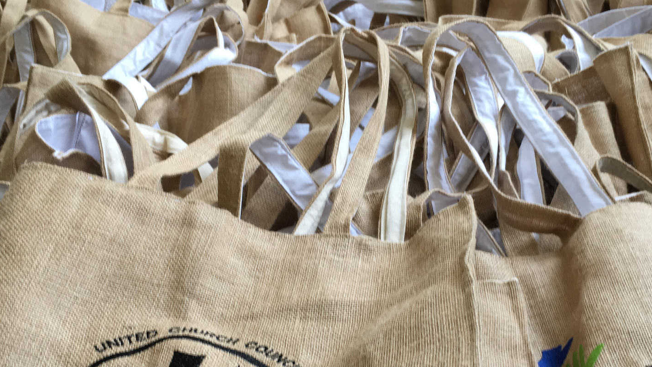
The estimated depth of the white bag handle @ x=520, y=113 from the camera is 76.8 centimetres.
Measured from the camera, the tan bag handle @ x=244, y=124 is 74.6 centimetres away.
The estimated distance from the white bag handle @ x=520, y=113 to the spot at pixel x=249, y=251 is 30.2 centimetres.
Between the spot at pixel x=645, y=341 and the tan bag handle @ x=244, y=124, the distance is 38.9 centimetres.
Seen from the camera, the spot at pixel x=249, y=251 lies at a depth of 60.7 centimetres.
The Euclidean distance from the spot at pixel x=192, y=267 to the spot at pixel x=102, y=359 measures 8.9 centimetres.
